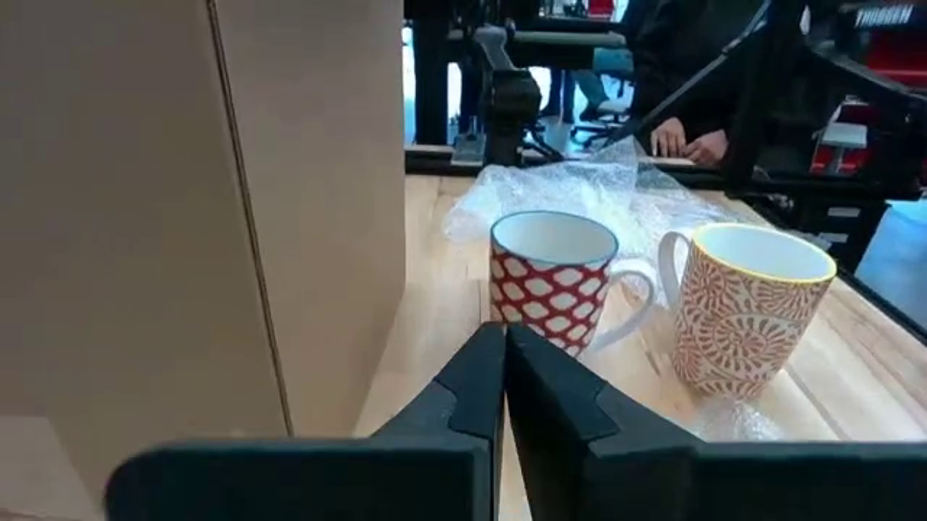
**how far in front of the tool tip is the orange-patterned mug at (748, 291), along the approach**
roughly 16.6 cm

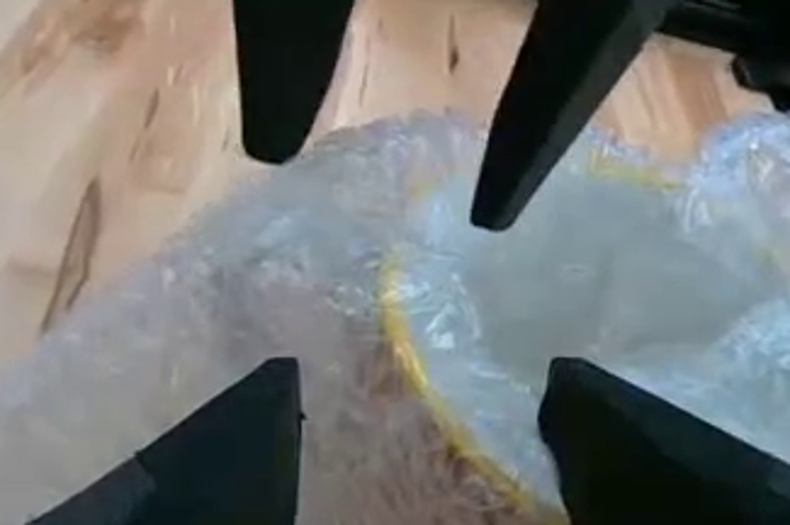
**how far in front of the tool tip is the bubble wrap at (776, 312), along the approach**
roughly 2.9 cm

